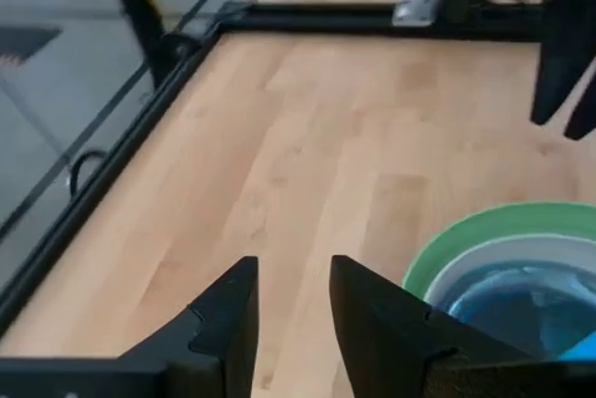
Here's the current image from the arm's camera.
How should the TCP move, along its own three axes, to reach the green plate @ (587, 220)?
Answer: 259 millimetres right, then 62 millimetres down, then 205 millimetres forward
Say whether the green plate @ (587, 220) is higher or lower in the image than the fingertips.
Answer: Higher
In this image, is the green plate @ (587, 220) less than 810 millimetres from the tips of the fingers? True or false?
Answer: True
